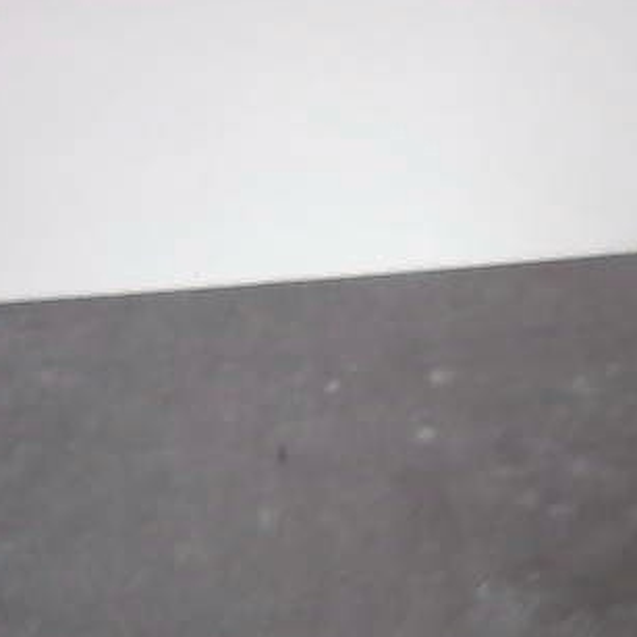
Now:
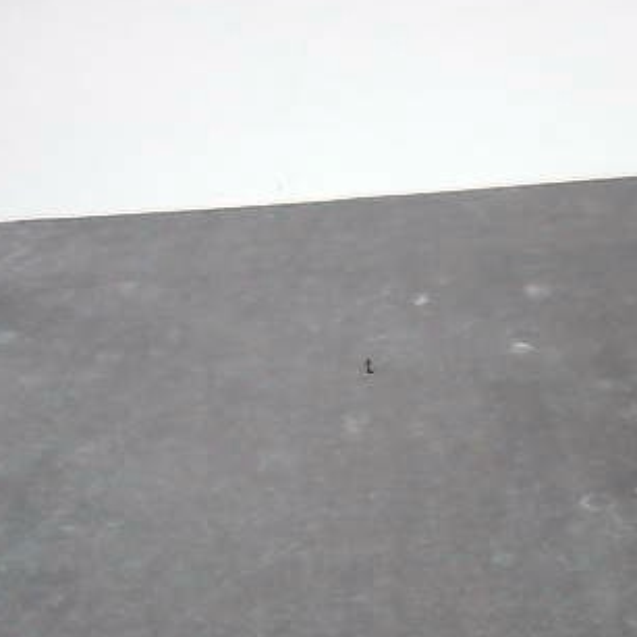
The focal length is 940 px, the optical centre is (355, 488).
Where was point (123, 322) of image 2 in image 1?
[42, 413]
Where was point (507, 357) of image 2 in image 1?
[412, 445]
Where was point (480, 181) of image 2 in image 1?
[388, 266]
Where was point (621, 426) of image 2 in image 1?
[517, 513]
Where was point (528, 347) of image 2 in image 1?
[432, 434]
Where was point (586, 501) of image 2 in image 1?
[484, 588]
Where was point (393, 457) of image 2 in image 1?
[305, 548]
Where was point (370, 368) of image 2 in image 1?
[283, 457]
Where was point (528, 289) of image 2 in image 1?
[432, 375]
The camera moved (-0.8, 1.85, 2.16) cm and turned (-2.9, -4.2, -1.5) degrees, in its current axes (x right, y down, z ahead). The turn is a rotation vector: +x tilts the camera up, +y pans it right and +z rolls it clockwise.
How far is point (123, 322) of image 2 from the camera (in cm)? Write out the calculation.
In image 1: (42, 413)
Lens distortion: small
Without the rotation = (42, 413) rotated by (2.9, 4.2, 1.5) degrees = (118, 360)
Shift in y = 360 - 322 = 38 px
Pixels from centre = 360 - 488 = -128 px
Depth = (focal length · move down - pixels from centre · move ahead) / shift = (940 · 1.85 - (-128) · 2.16) / 38 = (1739 - (-276.48)) / 38 = 2015.48 / 38 = 53.0 cm
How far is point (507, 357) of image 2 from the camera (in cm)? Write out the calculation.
In image 1: (412, 445)
Lens distortion: small
Without the rotation = (412, 445) rotated by (2.9, 4.2, 1.5) degrees = (484, 399)
Shift in y = 399 - 357 = 42 px
Pixels from centre = 399 - 488 = -89 px
Depth = (focal length · move down - pixels from centre · move ahead) / shift = (940 · 1.85 - (-89) · 2.16) / 42 = (1739 - (-192.24)) / 42 = 1931.24 / 42 = 46.0 cm
